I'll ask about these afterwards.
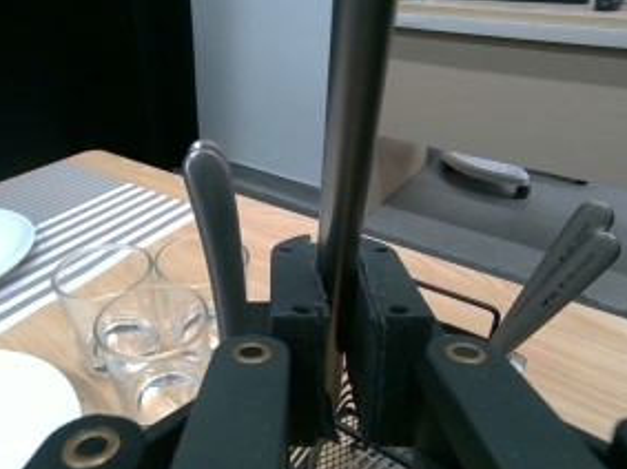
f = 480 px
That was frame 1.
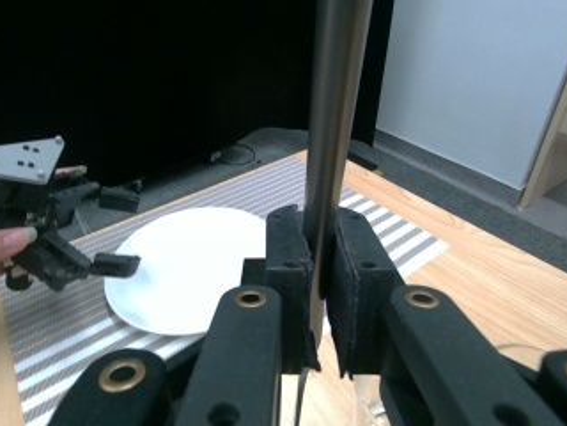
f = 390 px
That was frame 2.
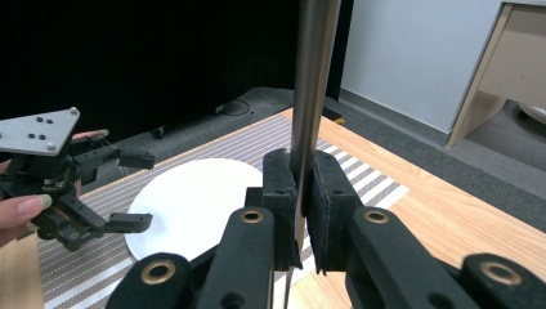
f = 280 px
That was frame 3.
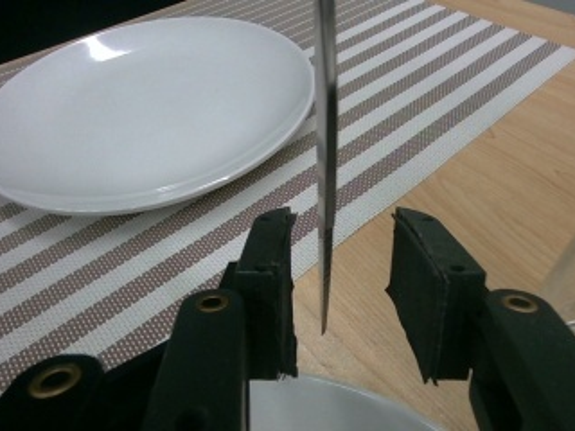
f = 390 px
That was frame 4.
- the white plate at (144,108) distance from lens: 26 cm
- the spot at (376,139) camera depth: 23 cm
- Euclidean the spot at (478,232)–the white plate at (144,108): 21 cm
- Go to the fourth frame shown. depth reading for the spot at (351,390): 12 cm
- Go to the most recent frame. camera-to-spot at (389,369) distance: 14 cm
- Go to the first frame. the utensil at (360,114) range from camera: 7 cm
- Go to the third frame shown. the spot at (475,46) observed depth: 118 cm
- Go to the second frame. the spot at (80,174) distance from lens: 39 cm
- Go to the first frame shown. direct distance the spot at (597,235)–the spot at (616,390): 26 cm
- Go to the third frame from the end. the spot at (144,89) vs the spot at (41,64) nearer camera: The spot at (41,64)
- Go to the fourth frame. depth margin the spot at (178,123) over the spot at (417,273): 16 cm
